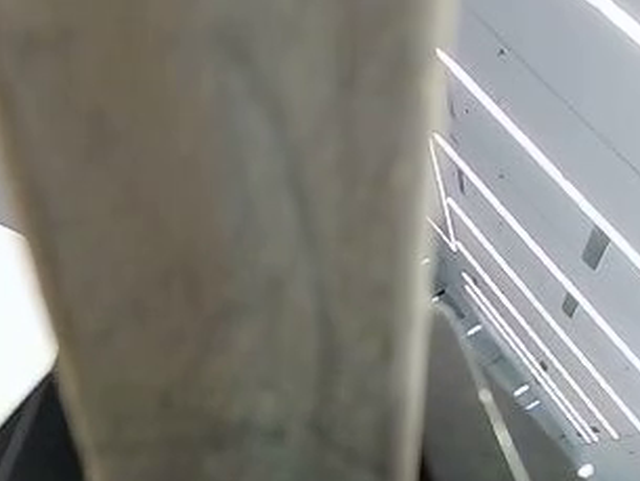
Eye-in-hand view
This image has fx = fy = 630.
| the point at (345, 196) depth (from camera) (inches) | 2 |
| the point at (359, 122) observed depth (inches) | 2 |
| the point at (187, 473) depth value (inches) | 2 |
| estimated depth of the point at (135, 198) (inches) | 2 |
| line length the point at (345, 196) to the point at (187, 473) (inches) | 1 |
